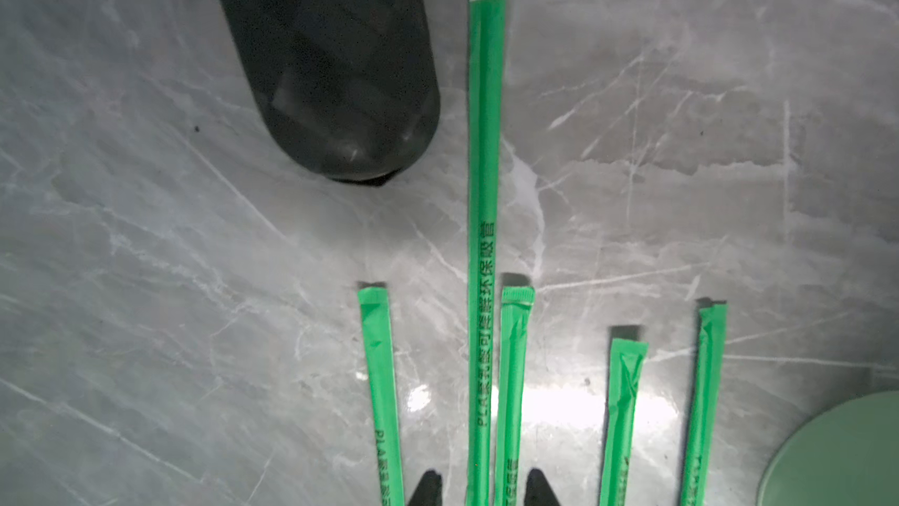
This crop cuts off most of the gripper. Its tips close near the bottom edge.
For the fingertips to be even with the straw seen at (482, 243), the arm must advance 3.1 inches.
To center the straw seen at (482, 243) on the tool axis, the gripper moves 0.1 inches to the left and 1.4 inches up.
